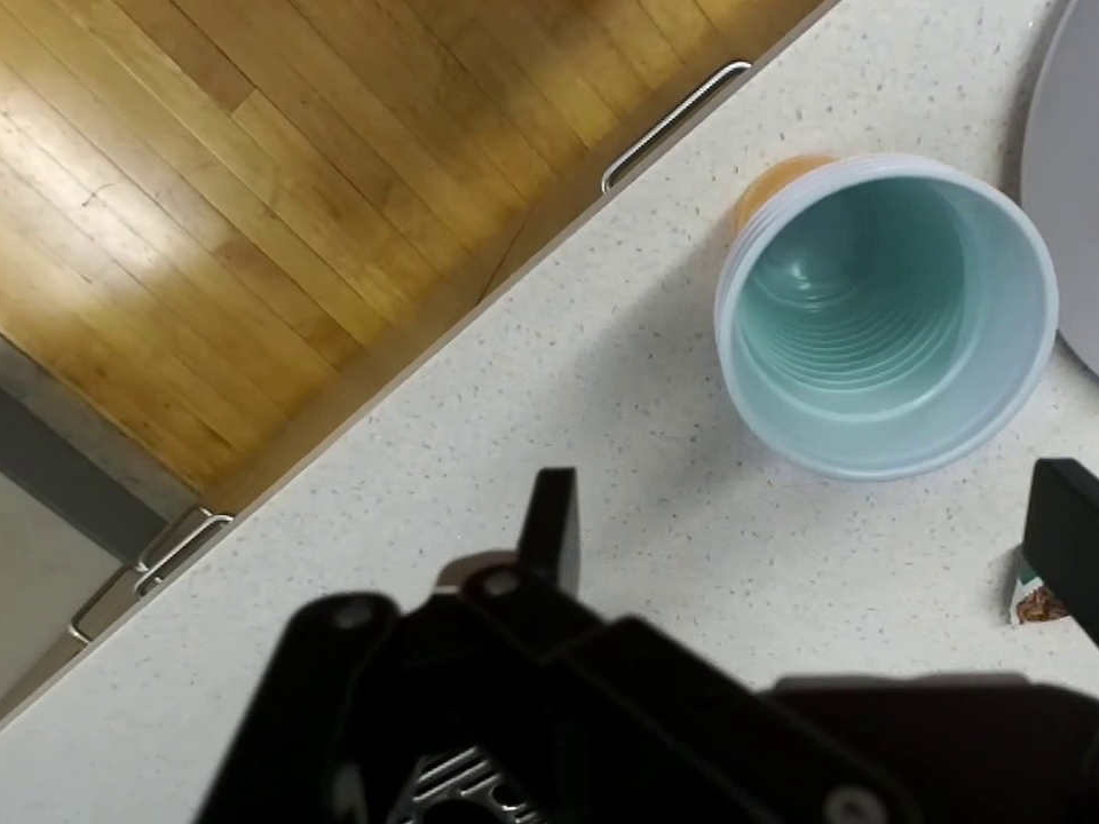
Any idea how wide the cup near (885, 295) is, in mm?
I'd say 90 millimeters.
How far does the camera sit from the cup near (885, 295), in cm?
The cup near (885, 295) sits about 32.4 centimeters away.
